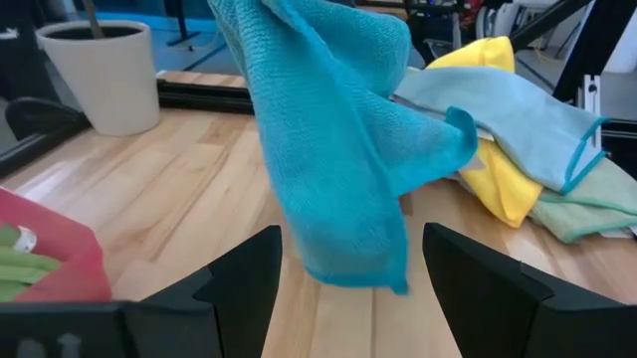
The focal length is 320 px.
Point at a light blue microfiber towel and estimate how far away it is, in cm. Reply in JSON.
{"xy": [542, 129], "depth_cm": 39.7}
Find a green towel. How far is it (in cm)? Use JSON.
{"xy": [595, 209], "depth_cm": 34.1}
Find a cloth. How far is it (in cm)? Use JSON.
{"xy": [508, 192], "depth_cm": 35.3}
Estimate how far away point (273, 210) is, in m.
0.36
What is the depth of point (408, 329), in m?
0.25
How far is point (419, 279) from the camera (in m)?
0.29
